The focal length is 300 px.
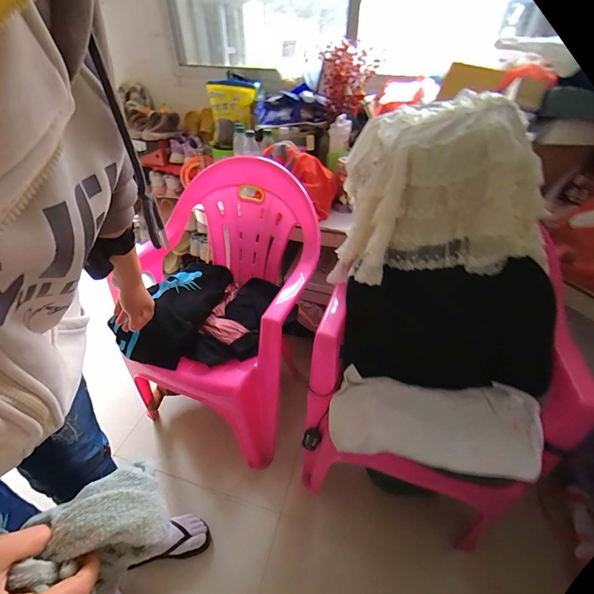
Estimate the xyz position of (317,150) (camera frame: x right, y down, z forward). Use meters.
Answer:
(0.075, -0.543, 1.105)

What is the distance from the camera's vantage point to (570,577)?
2.445 ft

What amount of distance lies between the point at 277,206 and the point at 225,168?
0.229 m

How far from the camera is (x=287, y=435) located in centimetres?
100.6

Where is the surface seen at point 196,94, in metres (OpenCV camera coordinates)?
(-0.430, -0.866, 1.272)

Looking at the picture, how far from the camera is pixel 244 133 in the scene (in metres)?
1.057

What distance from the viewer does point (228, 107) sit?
44.80 inches

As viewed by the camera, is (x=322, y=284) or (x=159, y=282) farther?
(x=322, y=284)

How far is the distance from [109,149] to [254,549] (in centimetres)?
102.9

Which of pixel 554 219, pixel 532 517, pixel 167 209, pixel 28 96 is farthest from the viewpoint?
pixel 167 209

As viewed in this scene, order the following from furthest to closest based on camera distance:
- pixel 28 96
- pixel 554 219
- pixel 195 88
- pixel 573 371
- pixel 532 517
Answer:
pixel 195 88
pixel 532 517
pixel 554 219
pixel 573 371
pixel 28 96

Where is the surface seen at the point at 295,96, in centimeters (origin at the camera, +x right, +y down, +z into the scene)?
(-0.4, -71.6, 106.8)

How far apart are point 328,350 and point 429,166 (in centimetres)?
43.1

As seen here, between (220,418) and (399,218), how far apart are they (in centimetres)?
87.7

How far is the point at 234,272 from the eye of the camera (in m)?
1.040

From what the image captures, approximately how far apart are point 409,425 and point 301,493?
48.8 cm

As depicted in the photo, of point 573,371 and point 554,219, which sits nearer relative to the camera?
point 573,371

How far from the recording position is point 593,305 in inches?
27.44

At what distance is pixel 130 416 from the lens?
1.006m

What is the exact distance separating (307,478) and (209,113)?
1.471 meters

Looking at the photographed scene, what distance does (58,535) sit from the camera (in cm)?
24.3

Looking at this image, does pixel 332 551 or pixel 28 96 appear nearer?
pixel 28 96

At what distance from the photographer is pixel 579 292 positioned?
0.720 metres
